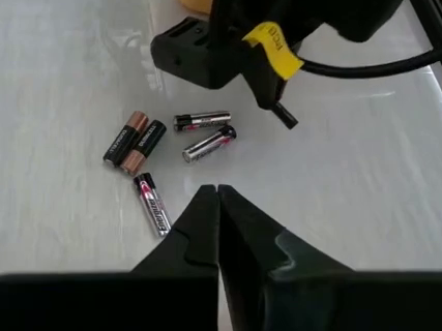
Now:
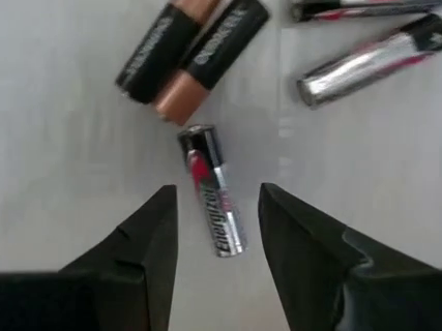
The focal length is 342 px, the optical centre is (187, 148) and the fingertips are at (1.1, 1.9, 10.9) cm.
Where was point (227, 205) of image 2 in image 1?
[160, 206]
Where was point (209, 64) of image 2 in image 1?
[146, 146]
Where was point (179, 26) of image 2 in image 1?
[130, 133]
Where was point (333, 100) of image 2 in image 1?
[198, 158]
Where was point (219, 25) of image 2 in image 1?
[147, 131]
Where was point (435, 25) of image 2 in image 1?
[229, 128]
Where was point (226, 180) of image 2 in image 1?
[158, 195]
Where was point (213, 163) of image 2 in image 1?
[152, 187]
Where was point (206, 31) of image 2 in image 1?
[142, 134]
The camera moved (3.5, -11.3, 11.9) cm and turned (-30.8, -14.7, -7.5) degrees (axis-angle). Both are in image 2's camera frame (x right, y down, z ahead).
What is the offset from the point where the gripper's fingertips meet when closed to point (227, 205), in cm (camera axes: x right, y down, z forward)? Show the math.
In image 1: (160, 206)
Lens distortion: small
With the camera's turn undone = (160, 206) rotated by (30.8, 14.7, 7.5) degrees = (257, 16)
Disparity in y = 16 - 205 = -189 px
Pixels from centre = 16 - 148 = -132 px
Depth = (focal length × move down - pixels from centre × move ahead) / disparity = (342 × (-11.3) - (-132) × 11.9) / (-189) = (-3864.6 - (-1570.8)) / (-189) = -2293.8 / (-189) = 12.1 cm
Right of the camera = (x - centre x) × depth / focal length = (227 - 187) × 12.1 / 342 = 1.4 cm
Down from the camera = (y - centre y) × depth / focal length = (205 - 148) × 12.1 / 342 = 2.0 cm
From the fingertips = (right, down, depth) - fingertips = (1.4, 2.0, 12.1) - (1.1, 1.9, 10.9) = (0.3, 0.1, 1.2) cm
Is that point where the fingertips would close? maybe
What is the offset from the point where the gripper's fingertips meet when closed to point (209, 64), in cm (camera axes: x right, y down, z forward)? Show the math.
In image 1: (146, 146)
Lens distortion: small
With the camera's turn undone = (146, 146) rotated by (30.8, 14.7, 7.5) degrees = (252, -60)
Disparity in y = -60 - 64 = -124 px
Pixels from centre = -60 - 148 = -208 px
Depth = (focal length × move down - pixels from centre × move ahead) / disparity = (342 × (-11.3) - (-208) × 11.9) / (-124) = (-3864.6 - (-2475.2)) / (-124) = -1389.4 / (-124) = 11.2 cm
Right of the camera = (x - centre x) × depth / focal length = (209 - 187) × 11.2 / 342 = 0.7 cm
Down from the camera = (y - centre y) × depth / focal length = (64 - 148) × 11.2 / 342 = -2.8 cm
From the fingertips = (right, down, depth) - fingertips = (0.7, -2.8, 11.2) - (1.1, 1.9, 10.9) = (-0.4, -4.7, 0.3) cm
Is that point where the fingertips would close? no
